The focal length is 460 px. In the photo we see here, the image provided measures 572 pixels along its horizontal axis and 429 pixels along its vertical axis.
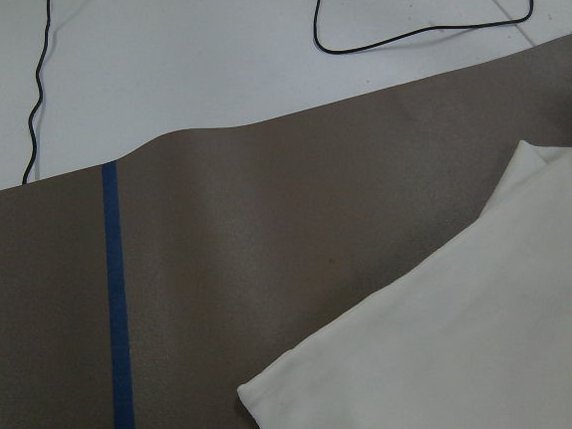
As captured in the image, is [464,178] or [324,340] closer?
[324,340]

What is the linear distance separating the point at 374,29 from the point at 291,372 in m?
0.425

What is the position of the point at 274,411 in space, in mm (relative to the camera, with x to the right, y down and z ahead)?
(-5, 93, 218)

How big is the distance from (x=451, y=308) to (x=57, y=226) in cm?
23.7

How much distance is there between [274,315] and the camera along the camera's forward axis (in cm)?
24.4

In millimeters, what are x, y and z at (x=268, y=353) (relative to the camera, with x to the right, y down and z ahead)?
(-9, 71, 234)

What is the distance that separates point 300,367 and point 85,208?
17.1 cm

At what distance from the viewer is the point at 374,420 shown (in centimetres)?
21.0

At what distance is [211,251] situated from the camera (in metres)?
0.269

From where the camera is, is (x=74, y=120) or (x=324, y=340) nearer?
(x=324, y=340)

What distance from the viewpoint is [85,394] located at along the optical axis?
232 mm

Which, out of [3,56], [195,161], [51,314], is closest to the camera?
[51,314]

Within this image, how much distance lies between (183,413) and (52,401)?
0.228 feet

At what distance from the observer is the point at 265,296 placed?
0.250m

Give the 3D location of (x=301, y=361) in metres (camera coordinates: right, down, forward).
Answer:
(0.008, 0.073, 0.227)

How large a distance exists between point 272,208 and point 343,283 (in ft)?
0.211

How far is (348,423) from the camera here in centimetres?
21.1

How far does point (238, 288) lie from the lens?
25.5cm

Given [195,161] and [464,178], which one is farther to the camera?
[195,161]

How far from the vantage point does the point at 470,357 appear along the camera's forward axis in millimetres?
219

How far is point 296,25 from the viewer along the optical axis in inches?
21.38

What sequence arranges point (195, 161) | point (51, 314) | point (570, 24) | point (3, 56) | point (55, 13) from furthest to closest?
1. point (55, 13)
2. point (3, 56)
3. point (570, 24)
4. point (195, 161)
5. point (51, 314)

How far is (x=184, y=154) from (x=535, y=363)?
9.21 inches
